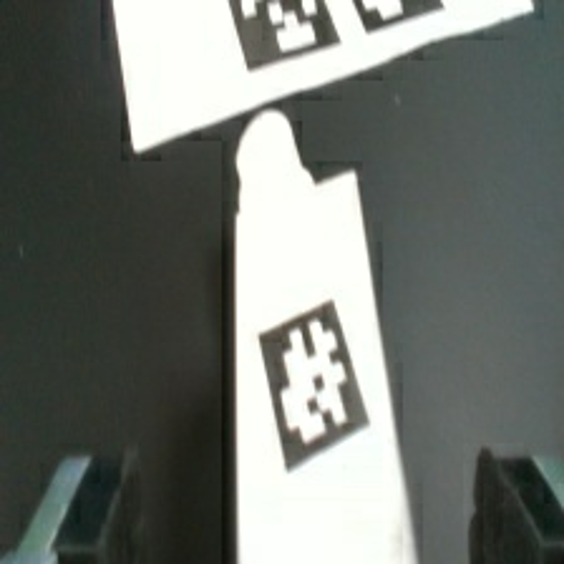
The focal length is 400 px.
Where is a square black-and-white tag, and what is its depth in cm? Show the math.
Location: (315, 396)
Opposite edges: (272, 396), (354, 373)
Apparent size = √((354 − 272)² + (396 − 373)²) = 85 px
True size ≈ 1.9 cm
Depth = focal length × true size / apparent size = 400 × 1.9 / 85 = 8.9 cm
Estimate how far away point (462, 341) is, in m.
0.137
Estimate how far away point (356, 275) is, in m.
0.100
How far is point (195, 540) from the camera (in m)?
0.108
